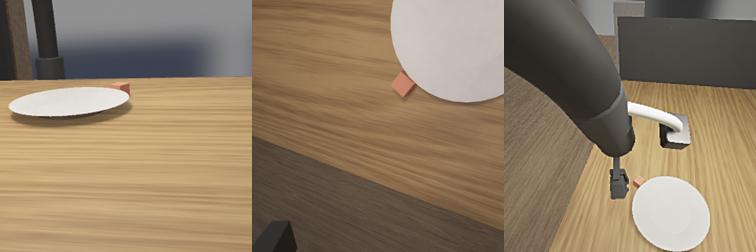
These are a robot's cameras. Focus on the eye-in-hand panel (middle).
1. Looking down the gripper's axis, how far ahead of the tips is the cube?
a. 24.3cm
b. 47.8cm
a. 24.3cm
2. Up or down in my own frame, to aim at the plate?
a. down
b. up
b. up
3. Find the left/right offset of the plate relative to the tips of the gripper.
a. left by 9.2cm
b. right by 9.2cm
b. right by 9.2cm
4. What's the remaining forward stroke to the plate?
a. 23.6cm
b. 12.8cm
c. 6.9cm
d. 43.4cm
a. 23.6cm
